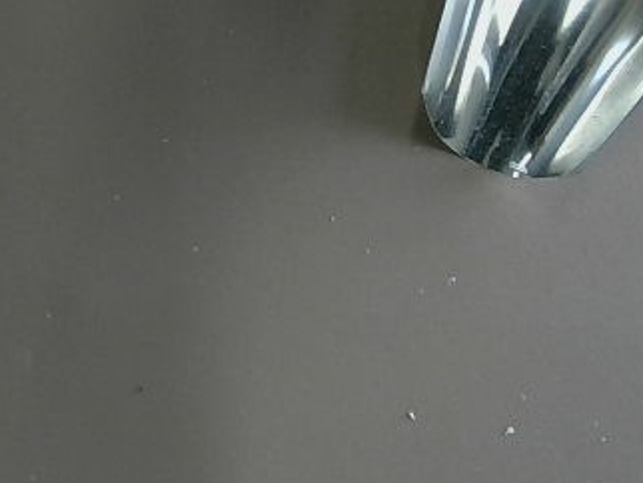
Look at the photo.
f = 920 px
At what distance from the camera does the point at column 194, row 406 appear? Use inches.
Estimated at 15 inches.

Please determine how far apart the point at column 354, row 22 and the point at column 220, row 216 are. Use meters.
Close to 0.09 meters.

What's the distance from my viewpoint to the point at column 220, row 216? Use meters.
Close to 0.36 meters.

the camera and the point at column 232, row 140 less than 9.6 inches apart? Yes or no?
no

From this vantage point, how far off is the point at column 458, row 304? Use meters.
Maybe 0.37 meters.

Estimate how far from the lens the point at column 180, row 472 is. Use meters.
It's about 0.37 meters away.

